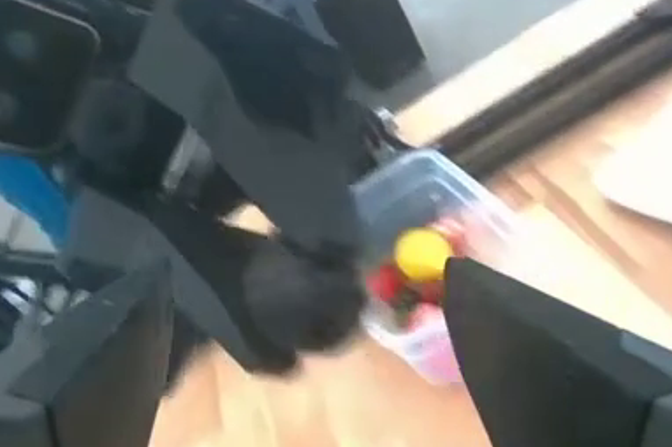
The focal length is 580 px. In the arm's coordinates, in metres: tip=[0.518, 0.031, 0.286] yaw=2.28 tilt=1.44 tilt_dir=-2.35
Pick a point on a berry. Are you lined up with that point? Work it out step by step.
Berry: at (294, 298)
Going straight down, the gripper lands at: (324, 286)
Error right in the image: about -0.006 m
Error up in the image: about 0.001 m
Image right, in the arm's axes = (cos(yaw), sin(yaw)) = (cos(2.28), sin(2.28)) = (-0.651, 0.759)
Image up, in the arm's axes = (-sin(yaw), cos(yaw)) = (-0.759, -0.651)
Move = error right * image right + error up * image up = -0.006 * (-0.651, 0.759) + 0.001 * (-0.759, -0.651) = (0.003, -0.005) m
Target = tip + move = (0.518, 0.031) + (0.003, -0.005) = (0.521, 0.026) m
Length of the move = sqrt(0.003^2 + (-0.005)^2) = 0.006 m
Lined up (within 0.02 m)? 0.006 < 0.02, so yes
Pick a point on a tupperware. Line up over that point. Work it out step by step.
Tupperware: at (426, 210)
Going straight down, the gripper lands at: (324, 286)
Error right in the image: about 0.004 m
Error up in the image: about 0.359 m
Image right, in the arm's axes = (cos(yaw), sin(yaw)) = (cos(2.28), sin(2.28)) = (-0.651, 0.759)
Image up, in the arm's axes = (-sin(yaw), cos(yaw)) = (-0.759, -0.651)
Move = error right * image right + error up * image up = 0.004 * (-0.651, 0.759) + 0.359 * (-0.759, -0.651) = (-0.275, -0.231) m
Target = tip + move = (0.518, 0.031) + (-0.275, -0.231) = (0.243, -0.200) m
Length of the move = sqrt((-0.275)^2 + (-0.231)^2) = 0.359 m
Lined up already (within 0.02 m)? 0.359 >= 0.02, so no
